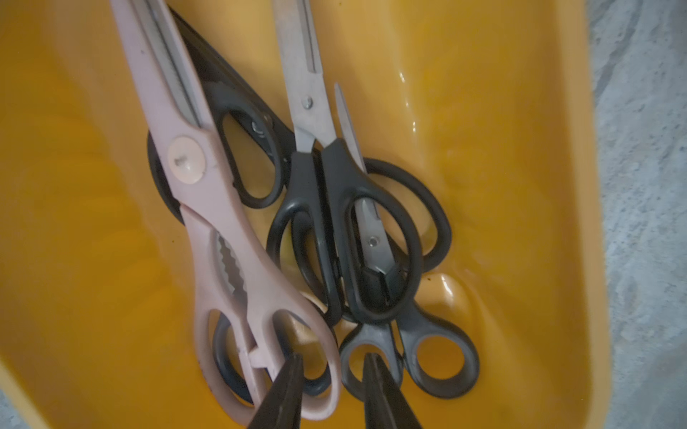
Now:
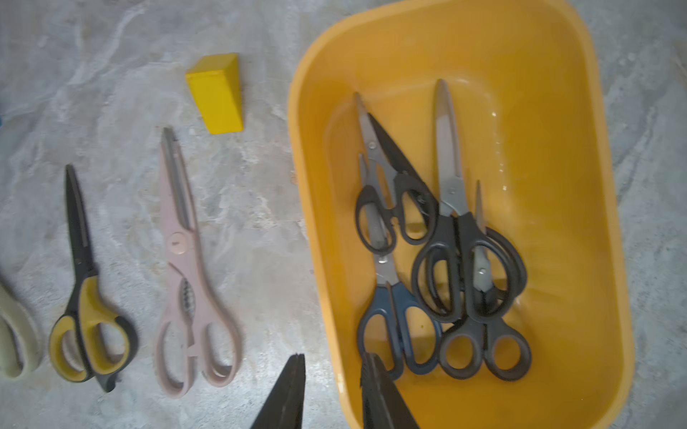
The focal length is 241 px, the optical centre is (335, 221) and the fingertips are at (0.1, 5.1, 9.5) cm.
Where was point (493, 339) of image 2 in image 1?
[411, 341]
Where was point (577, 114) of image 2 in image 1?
out of view
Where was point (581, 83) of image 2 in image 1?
out of view
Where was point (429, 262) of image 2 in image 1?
[295, 234]
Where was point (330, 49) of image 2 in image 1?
out of view
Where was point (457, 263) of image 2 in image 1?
[326, 234]
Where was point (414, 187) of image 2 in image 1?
[233, 105]
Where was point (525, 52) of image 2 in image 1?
out of view
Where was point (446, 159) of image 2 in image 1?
[293, 44]
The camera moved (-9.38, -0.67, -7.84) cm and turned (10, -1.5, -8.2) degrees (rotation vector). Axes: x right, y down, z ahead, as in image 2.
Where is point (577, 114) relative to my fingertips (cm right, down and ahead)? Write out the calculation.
In image 1: out of view, so can't triangulate
Depth by eye ≈ 13.8 cm
Right of the camera ≈ 13.9 cm
Down from the camera ≈ -5.8 cm
Offset = (right, down, depth) - fingertips = (13.9, -5.8, 13.8) - (0.1, 5.1, 9.5) = (13.8, -10.9, 4.3) cm
Is that point where the fingertips would close? no
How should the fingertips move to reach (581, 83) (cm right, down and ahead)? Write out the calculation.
In image 1: out of view, so can't triangulate
Depth by eye ≈ 13.3 cm
Right of the camera ≈ 13.6 cm
Down from the camera ≈ -7.1 cm
Offset = (right, down, depth) - fingertips = (13.6, -7.1, 13.3) - (0.1, 5.1, 9.5) = (13.5, -12.2, 3.8) cm
Is that point where the fingertips would close? no
